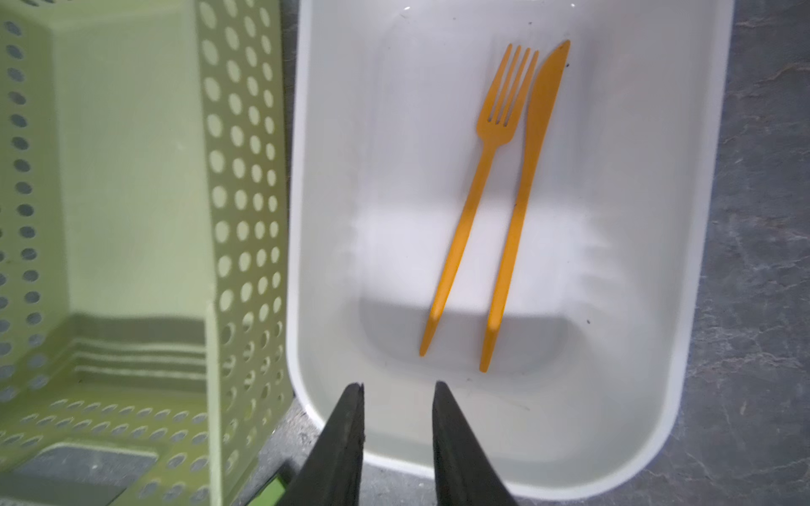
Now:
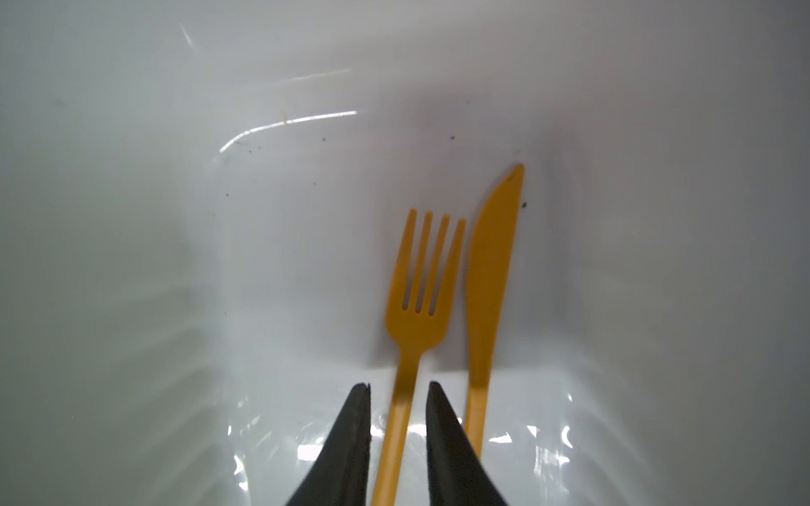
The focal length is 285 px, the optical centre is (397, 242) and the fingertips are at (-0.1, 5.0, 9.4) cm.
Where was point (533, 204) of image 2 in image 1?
[573, 64]
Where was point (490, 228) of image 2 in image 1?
[547, 75]
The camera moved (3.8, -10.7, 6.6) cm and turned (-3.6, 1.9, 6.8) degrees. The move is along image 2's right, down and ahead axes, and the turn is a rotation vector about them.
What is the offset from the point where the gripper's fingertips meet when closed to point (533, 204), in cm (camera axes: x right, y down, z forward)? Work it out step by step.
Same point in image 1: (573, 64)
Lens distortion: small
Corrected for the turn = (573, 64) rotated by (3.6, -1.9, -6.8) degrees = (544, 22)
Shift in y = 22 − 204 = -182 px
Pixels from centre = 22 − 242 = -220 px
Depth = (focal length × move down − pixels from centre × move ahead) ÷ shift = (285 × (-10.7) − (-220) × 6.6) ÷ (-182) = (-3049.5 − (-1452)) ÷ (-182) = -1597.5 ÷ (-182) = 8.8 cm
Right of the camera = (x − centre x) × depth ÷ focal length = (533 − 397) × 8.8 ÷ 285 = 4.2 cm
Down from the camera = (y − centre y) × depth ÷ focal length = (204 − 242) × 8.8 ÷ 285 = -1.2 cm
Offset = (right, down, depth) − fingertips = (4.2, -1.2, 8.8) − (-0.1, 5.0, 9.4) = (4.3, -6.2, -0.6) cm
Would the fingertips close on that exact spot? no
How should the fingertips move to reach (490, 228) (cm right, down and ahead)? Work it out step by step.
Same point in image 1: (547, 75)
Lens distortion: small, but non-square pixels can throw off triangulation
Estimated depth ≈ 9.5 cm
Right of the camera = (x − centre x) × depth ÷ focal length = (490 − 397) × 9.5 ÷ 285 = 3.1 cm
Down from the camera = (y − centre y) × depth ÷ focal length = (228 − 242) × 9.5 ÷ 285 = -0.5 cm
Offset = (right, down, depth) − fingertips = (3.1, -0.5, 9.5) − (-0.1, 5.0, 9.4) = (3.2, -5.5, 0.1) cm
Would the fingertips close on that exact spot? no
